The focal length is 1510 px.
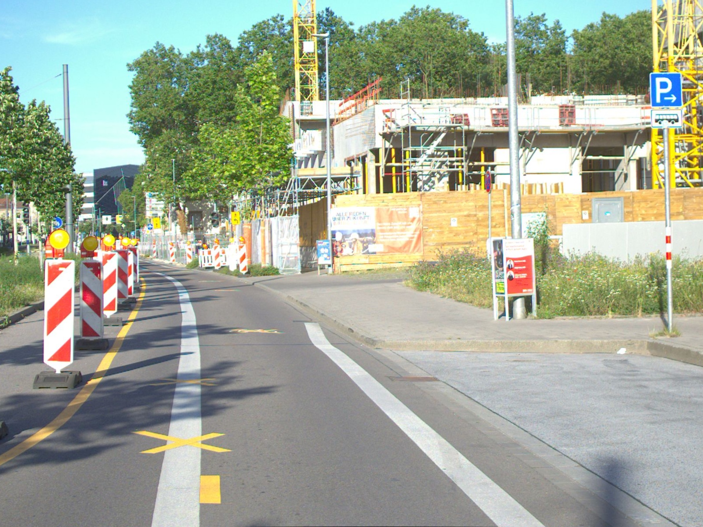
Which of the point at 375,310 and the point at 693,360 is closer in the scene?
the point at 693,360

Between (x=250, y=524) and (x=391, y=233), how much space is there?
46285mm

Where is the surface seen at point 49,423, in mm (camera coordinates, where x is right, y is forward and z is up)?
(-2430, 12137, -1276)

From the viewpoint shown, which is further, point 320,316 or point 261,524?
point 320,316

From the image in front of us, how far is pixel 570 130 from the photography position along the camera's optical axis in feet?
242

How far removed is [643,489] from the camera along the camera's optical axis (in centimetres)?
908

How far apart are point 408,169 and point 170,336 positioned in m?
49.5

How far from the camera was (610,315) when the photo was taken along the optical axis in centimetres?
2264

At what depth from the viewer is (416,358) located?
1849 centimetres

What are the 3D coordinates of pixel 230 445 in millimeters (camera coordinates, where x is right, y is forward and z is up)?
(-885, 11049, -1325)

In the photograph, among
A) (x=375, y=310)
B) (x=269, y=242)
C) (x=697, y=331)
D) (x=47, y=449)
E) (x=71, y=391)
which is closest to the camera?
(x=47, y=449)

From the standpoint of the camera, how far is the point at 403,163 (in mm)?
71184

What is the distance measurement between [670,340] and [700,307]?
4.88 meters

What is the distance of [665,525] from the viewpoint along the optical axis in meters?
7.97

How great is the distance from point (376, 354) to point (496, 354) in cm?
153

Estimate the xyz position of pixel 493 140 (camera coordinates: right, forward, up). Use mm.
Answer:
(6851, 72559, 5902)

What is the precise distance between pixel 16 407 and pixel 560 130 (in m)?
62.5

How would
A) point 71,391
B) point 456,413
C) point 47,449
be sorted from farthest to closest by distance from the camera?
point 71,391, point 456,413, point 47,449

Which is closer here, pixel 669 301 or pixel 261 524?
pixel 261 524

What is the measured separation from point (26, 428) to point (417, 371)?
6250mm

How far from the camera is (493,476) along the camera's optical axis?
9.70m

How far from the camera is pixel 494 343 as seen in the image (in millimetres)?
19322

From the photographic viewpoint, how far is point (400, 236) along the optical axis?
5422cm
